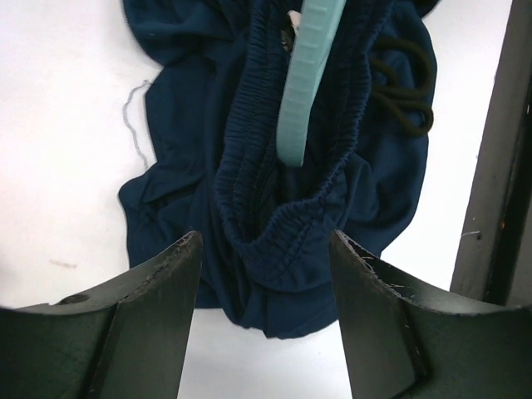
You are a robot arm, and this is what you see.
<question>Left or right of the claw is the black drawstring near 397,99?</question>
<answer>right</answer>
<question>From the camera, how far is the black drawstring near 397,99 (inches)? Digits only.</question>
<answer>8.9</answer>
